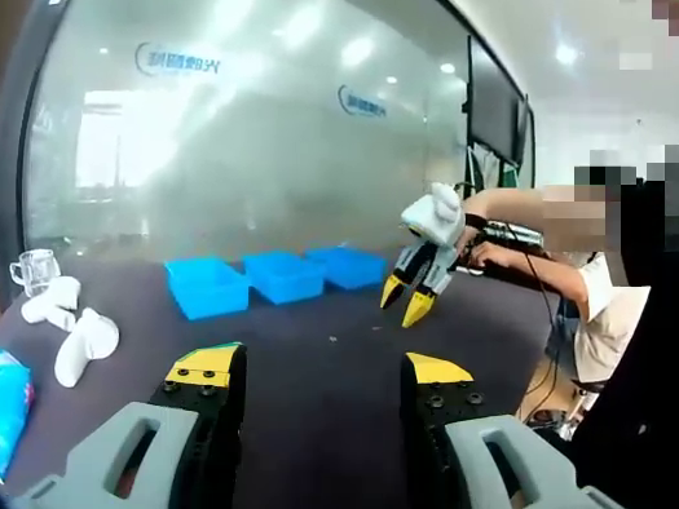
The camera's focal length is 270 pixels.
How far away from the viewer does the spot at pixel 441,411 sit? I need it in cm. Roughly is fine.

The distance from the camera to the spot at pixel 441,411 is 7 centimeters.

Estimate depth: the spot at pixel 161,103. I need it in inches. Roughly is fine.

Relative to the camera, the spot at pixel 161,103 sits at a depth of 19 inches.

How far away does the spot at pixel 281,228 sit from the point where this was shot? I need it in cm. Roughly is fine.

The spot at pixel 281,228 appears at a camera distance of 80 centimeters.

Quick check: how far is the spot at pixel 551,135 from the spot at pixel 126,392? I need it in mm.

From the spot at pixel 551,135 to the spot at pixel 126,392 it is 3776 millimeters.

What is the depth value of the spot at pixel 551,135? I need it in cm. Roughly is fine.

Measured from the camera, the spot at pixel 551,135 is 228 centimeters away.

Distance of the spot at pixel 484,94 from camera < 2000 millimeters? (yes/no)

yes

